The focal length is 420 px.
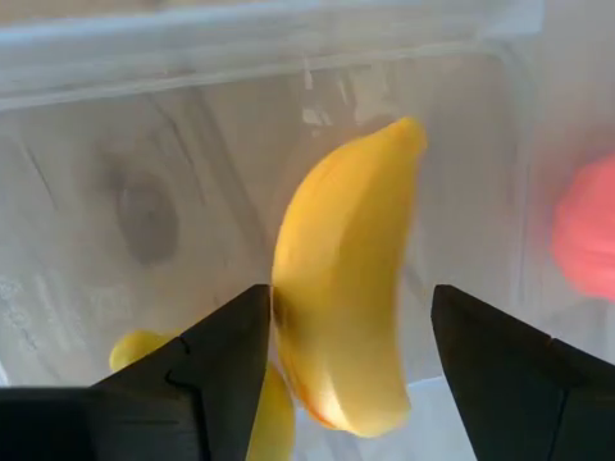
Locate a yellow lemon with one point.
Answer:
[133, 352]

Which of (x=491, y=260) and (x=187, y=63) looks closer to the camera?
(x=187, y=63)

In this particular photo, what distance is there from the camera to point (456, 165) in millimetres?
125

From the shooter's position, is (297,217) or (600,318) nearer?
(297,217)

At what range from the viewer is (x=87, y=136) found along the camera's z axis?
10.8 centimetres

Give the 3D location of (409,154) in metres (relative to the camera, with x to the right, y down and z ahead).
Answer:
(0.026, -0.020, 0.107)

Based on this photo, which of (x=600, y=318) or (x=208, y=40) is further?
(x=600, y=318)

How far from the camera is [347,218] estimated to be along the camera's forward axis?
10.1 centimetres

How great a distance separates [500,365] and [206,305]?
0.283 ft

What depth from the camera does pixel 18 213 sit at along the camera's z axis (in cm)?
11.2

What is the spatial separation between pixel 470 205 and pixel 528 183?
0.02 m

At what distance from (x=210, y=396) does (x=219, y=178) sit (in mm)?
67

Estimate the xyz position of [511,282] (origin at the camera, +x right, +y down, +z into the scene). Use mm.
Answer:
(73, 18, 144)

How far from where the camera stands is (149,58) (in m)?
0.10

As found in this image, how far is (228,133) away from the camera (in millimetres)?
113

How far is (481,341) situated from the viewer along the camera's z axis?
0.265 feet

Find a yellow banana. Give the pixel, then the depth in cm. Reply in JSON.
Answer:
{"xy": [345, 282], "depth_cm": 10.2}

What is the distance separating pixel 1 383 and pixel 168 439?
0.365ft

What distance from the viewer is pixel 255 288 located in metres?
0.10
